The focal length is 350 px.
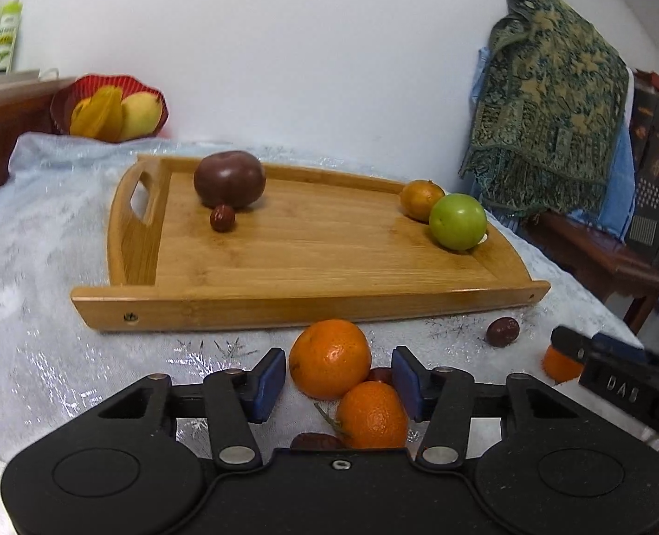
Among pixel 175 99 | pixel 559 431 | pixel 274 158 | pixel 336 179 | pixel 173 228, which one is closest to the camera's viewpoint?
pixel 559 431

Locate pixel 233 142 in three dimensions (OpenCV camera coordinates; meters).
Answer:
(-0.205, -0.264, 0.682)

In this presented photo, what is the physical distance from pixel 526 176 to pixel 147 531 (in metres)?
0.925

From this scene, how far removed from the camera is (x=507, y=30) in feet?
2.053

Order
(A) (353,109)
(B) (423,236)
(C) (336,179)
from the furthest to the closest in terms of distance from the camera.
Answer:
(A) (353,109) → (C) (336,179) → (B) (423,236)

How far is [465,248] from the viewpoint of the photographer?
331 millimetres

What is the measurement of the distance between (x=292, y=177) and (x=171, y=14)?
488mm

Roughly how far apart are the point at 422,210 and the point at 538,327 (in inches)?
7.18

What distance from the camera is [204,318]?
172 millimetres

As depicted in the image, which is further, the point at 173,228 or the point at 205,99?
the point at 205,99

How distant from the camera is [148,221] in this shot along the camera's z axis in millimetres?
233

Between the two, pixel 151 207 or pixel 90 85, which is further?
pixel 90 85

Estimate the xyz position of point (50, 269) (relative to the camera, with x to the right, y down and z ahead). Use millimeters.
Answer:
(-193, 1, 181)

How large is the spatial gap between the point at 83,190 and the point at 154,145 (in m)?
0.161

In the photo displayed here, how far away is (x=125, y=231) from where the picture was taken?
0.608 feet

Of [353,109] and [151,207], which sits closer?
[151,207]

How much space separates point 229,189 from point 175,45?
1.675 feet

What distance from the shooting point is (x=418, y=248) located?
1.075 ft

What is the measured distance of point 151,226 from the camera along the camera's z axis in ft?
0.741

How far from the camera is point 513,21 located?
24.21 inches

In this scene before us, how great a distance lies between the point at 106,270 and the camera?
0.196m

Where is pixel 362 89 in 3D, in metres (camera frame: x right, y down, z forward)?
(0.071, -0.392, 0.691)

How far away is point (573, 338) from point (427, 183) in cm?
25.5
